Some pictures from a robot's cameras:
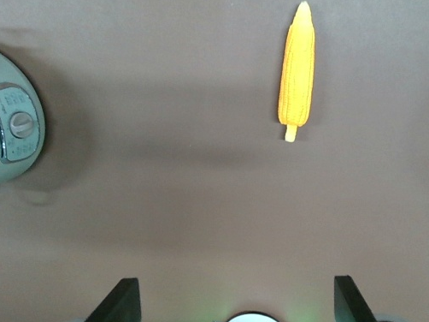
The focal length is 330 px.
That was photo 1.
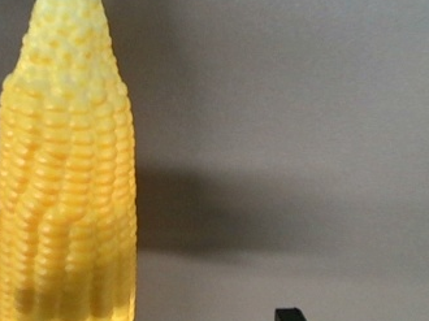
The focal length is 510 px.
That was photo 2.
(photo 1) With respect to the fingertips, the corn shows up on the right side of the frame.
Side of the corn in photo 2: left.
